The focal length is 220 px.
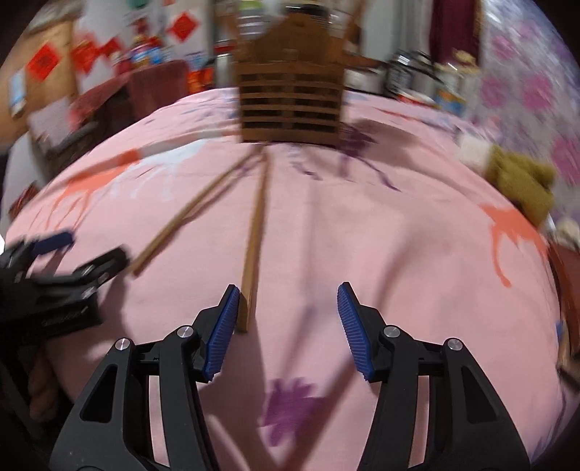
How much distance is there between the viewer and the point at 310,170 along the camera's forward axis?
0.758ft

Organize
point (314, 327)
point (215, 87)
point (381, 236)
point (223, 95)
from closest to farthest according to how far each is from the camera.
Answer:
point (314, 327)
point (381, 236)
point (223, 95)
point (215, 87)

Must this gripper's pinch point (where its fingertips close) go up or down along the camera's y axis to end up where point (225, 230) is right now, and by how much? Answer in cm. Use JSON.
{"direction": "up", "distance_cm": 3.7}

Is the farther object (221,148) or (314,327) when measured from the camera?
(221,148)

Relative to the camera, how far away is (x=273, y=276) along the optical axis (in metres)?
0.135

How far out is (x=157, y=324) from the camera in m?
0.107

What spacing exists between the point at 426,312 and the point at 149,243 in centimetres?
20.6

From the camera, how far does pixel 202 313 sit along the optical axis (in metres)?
0.085

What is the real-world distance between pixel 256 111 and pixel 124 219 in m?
0.206

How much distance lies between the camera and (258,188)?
205 millimetres

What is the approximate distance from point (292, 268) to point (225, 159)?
17.6 cm

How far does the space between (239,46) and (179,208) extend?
0.212 metres

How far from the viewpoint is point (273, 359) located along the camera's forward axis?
97mm

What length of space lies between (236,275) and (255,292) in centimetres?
1.8

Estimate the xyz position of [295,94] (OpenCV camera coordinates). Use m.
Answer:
(0.007, -0.170, 0.237)

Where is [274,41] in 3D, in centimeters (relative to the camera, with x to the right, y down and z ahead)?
(-2.2, -26.7, 22.7)

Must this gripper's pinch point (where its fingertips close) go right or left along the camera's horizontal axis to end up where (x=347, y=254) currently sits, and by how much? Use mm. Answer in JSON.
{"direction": "right", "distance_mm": 37}

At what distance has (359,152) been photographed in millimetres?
267

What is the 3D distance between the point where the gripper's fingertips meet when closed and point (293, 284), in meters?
0.005

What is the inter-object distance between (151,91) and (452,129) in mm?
1952

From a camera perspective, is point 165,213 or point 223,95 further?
point 223,95

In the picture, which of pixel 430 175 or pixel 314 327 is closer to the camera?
pixel 314 327

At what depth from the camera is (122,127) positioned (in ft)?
4.619

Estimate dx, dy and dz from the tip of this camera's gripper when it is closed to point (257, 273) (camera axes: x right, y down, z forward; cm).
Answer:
(-2.2, -1.1, 0.8)

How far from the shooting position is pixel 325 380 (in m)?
0.085

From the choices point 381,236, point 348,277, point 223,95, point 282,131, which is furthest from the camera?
point 223,95

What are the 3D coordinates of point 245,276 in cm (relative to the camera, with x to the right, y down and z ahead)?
(-2.7, 2.8, 13.5)
